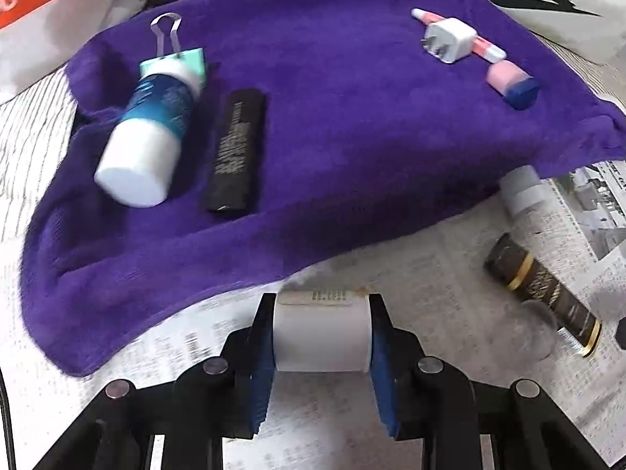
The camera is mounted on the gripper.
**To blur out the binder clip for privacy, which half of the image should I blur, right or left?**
Left

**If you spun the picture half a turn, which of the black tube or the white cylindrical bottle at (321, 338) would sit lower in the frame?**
The black tube

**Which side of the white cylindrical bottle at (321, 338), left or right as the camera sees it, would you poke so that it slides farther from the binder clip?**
Left

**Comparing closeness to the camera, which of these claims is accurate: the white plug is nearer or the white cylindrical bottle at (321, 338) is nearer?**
The white cylindrical bottle is nearer

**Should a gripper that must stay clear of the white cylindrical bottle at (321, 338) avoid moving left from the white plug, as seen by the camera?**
Yes

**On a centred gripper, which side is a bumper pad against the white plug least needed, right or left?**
Left

